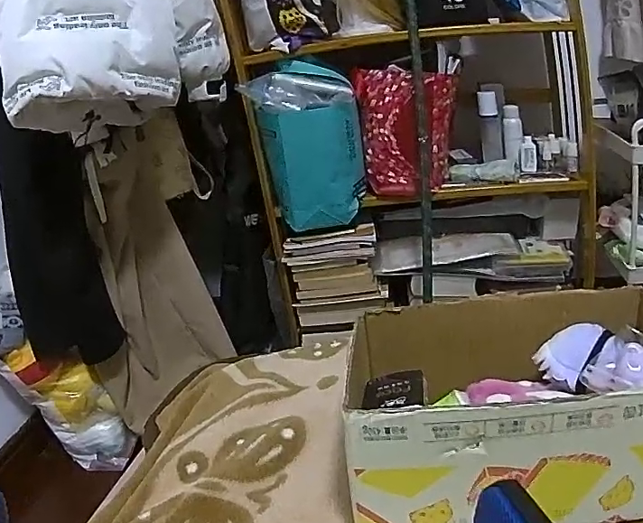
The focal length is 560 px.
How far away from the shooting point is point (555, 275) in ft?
3.777

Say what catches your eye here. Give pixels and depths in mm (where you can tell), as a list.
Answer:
- clear bag (607, 355)
- pink soft toy (503, 391)
- small dark packet (392, 391): 392 mm
- open cardboard box (530, 472)

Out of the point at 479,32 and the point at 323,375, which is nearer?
the point at 323,375

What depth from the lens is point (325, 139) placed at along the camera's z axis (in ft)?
3.381

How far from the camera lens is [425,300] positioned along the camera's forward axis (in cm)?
104.4

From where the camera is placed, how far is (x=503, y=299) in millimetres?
418

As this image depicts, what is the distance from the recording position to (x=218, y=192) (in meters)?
1.225

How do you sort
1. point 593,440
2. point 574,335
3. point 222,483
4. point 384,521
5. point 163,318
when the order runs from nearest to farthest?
point 593,440 < point 384,521 < point 574,335 < point 222,483 < point 163,318

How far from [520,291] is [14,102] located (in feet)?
3.453

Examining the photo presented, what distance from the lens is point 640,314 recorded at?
1.316 ft

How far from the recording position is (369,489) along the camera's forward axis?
31.8cm

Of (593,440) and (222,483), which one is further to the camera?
(222,483)

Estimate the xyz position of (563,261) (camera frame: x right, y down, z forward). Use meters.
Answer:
(0.529, -0.011, 1.140)

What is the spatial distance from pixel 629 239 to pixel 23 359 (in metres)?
1.212

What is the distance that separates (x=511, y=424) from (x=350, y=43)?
88.2 cm

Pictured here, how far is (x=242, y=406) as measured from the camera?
546 mm

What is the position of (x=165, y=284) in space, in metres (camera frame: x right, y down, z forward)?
(-0.315, 0.043, 1.102)

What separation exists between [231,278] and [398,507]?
3.141 ft
